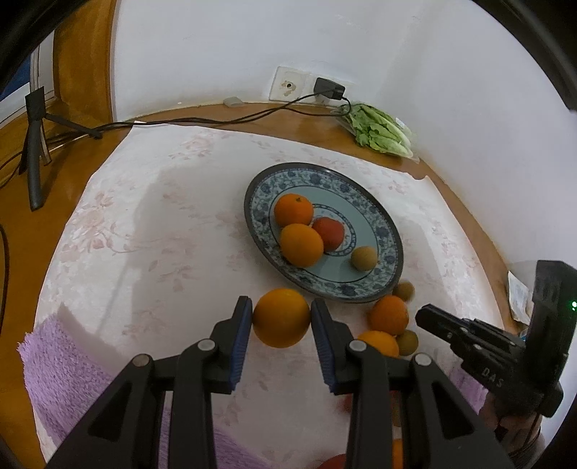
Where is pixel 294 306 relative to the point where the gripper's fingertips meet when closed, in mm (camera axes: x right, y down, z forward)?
(8, -3, -18)

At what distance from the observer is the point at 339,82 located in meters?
0.47

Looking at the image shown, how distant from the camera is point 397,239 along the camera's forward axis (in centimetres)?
22.7

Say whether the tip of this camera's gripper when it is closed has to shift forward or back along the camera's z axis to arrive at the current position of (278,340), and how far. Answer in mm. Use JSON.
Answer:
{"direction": "back", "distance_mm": 18}

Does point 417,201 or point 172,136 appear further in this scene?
point 417,201

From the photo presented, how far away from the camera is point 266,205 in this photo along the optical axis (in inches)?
8.29

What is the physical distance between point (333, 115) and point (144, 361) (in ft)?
1.59

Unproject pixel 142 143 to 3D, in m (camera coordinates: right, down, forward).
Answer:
(-0.186, -0.141, 0.235)

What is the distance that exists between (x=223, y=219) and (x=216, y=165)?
0.288ft

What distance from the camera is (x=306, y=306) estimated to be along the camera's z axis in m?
0.12

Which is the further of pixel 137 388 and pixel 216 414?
pixel 216 414

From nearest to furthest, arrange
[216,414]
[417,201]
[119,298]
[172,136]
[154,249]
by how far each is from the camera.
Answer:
[216,414] → [119,298] → [154,249] → [172,136] → [417,201]

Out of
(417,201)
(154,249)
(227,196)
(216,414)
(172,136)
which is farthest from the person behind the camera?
(417,201)

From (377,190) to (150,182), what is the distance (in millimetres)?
308

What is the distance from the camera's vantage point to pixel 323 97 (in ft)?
1.60

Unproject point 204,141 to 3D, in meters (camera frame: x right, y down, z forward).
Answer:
(-0.103, -0.144, 0.267)

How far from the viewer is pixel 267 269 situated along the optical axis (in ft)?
0.59

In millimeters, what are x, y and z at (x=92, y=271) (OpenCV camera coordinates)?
(-149, 20, 129)

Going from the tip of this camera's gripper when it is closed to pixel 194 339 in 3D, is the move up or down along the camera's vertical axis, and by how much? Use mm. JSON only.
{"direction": "down", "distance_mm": 28}

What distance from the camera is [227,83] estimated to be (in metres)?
0.34

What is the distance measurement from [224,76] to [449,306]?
0.53 metres

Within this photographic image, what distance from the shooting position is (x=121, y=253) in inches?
5.79

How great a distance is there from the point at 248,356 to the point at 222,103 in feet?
1.46

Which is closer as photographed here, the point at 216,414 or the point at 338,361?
the point at 338,361

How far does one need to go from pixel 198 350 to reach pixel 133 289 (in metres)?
0.10

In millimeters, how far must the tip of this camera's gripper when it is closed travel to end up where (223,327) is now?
47

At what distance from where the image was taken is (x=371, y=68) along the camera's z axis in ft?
1.53
